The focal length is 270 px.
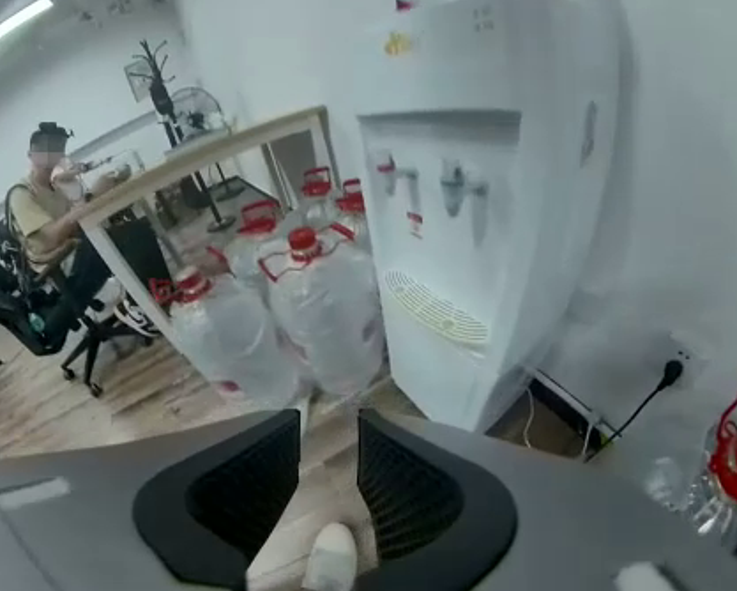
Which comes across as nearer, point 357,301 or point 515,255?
point 515,255

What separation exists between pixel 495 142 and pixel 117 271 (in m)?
1.147

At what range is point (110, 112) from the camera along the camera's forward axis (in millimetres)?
2106

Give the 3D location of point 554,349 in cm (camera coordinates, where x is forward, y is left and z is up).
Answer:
(62.2, -47.4, -13.7)

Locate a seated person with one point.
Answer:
[41,220]

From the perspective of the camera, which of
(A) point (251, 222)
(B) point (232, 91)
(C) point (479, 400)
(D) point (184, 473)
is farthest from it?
(B) point (232, 91)

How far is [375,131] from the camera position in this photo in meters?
0.341

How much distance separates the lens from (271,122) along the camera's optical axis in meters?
0.808

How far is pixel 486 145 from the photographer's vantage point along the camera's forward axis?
0.235m

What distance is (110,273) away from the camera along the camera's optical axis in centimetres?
91.8

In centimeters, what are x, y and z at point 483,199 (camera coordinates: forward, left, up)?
(28.0, -12.9, 10.5)

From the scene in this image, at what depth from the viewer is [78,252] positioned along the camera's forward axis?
788 mm

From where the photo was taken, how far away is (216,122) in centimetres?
89.2

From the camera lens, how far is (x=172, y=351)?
106.3cm

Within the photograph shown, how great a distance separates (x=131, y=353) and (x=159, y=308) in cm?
52.6

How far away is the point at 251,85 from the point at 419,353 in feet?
5.914

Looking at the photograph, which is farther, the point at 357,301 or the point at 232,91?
the point at 232,91

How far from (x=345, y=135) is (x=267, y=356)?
0.794 m
